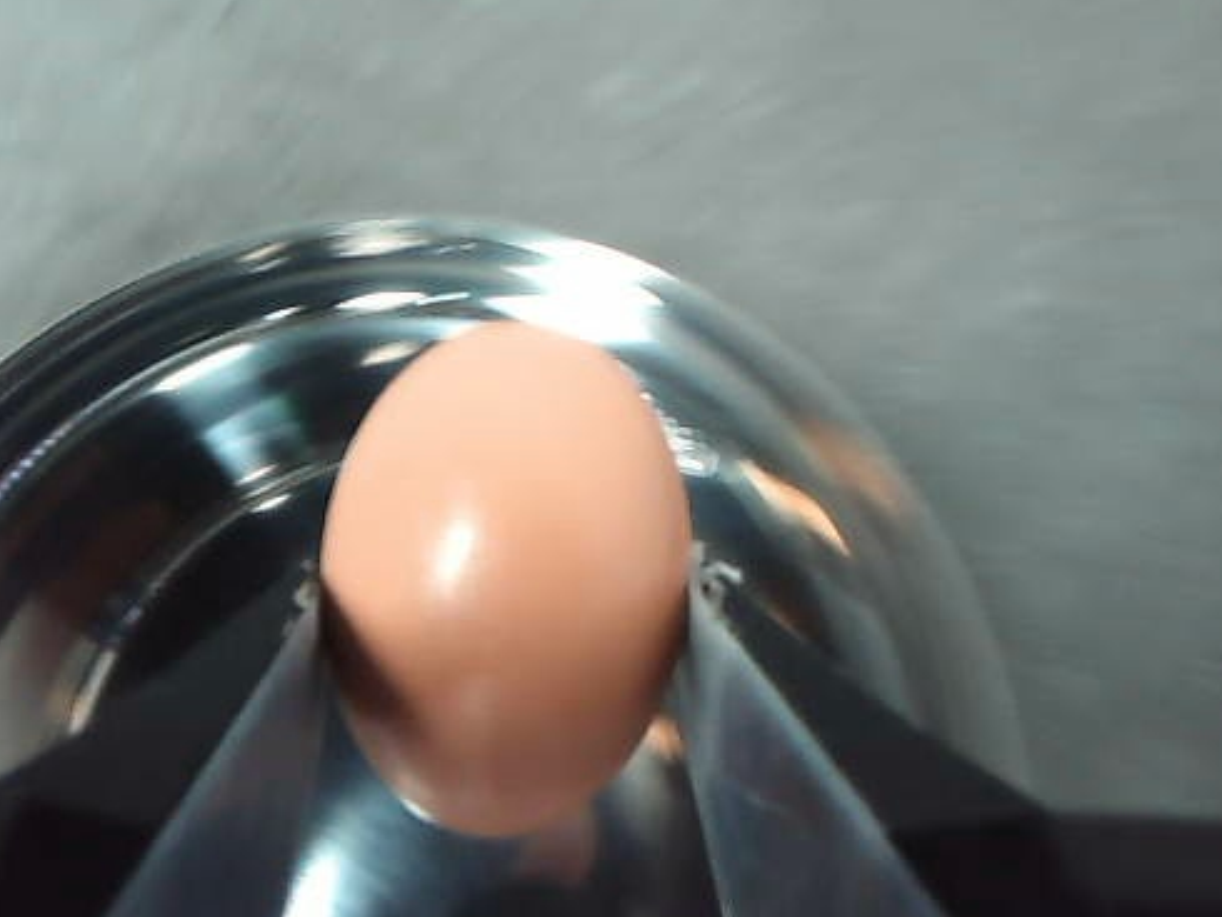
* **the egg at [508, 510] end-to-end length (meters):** 0.06
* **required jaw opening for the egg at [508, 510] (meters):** 0.04
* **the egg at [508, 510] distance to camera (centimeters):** 11
